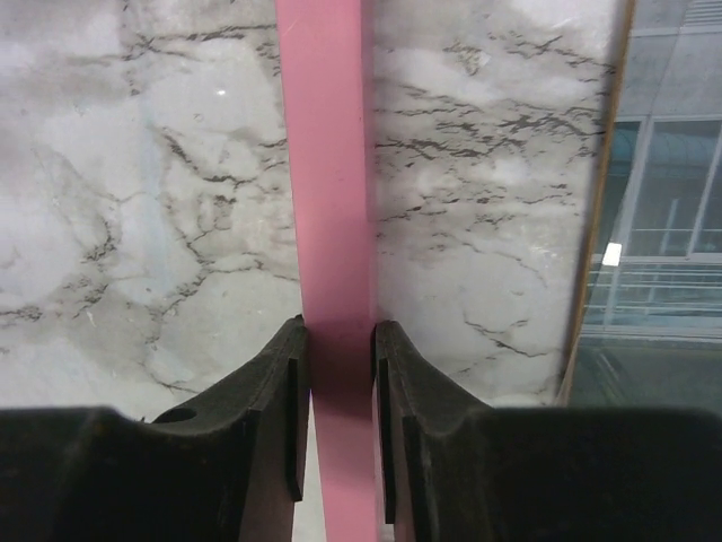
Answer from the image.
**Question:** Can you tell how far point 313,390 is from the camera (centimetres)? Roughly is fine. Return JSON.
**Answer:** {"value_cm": 14}

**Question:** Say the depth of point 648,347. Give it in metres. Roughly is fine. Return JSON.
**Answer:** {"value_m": 0.13}

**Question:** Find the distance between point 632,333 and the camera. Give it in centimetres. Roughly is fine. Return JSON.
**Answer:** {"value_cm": 13}

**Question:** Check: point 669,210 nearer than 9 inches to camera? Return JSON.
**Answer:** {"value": true}

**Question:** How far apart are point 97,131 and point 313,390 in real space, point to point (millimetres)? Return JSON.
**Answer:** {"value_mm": 108}

